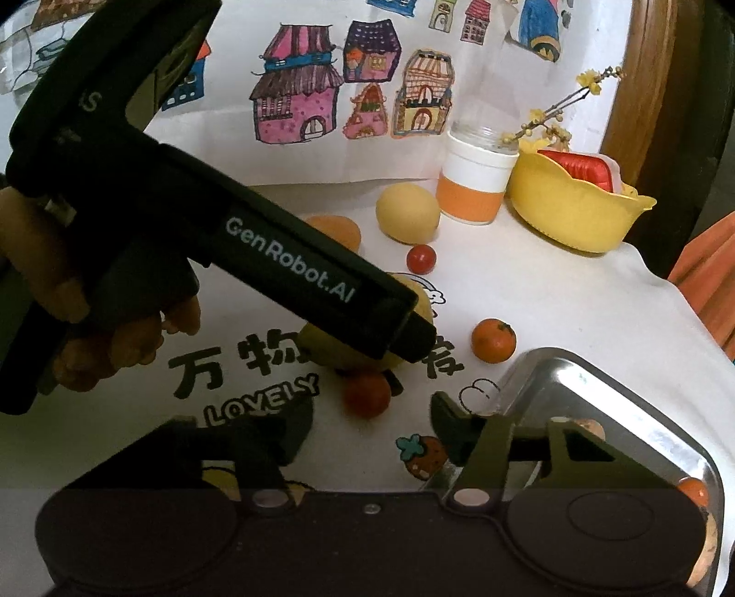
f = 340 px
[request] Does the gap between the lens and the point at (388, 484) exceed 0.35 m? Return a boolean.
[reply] False
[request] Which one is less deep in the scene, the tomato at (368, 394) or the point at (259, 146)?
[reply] The tomato at (368, 394)
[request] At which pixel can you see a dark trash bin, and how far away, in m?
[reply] I don't see any dark trash bin in this image.
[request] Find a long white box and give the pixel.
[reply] I can't tell, because I don't see any long white box.
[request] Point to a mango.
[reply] (322, 352)
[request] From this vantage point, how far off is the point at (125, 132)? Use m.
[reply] 0.063 m
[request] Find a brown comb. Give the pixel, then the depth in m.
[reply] The camera can't see the brown comb from here.
